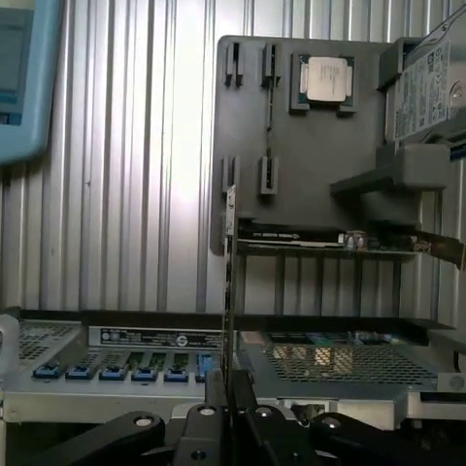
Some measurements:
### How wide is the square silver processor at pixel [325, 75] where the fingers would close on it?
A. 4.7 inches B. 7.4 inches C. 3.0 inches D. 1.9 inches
D

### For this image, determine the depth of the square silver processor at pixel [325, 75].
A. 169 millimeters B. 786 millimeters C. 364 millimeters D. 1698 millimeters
C

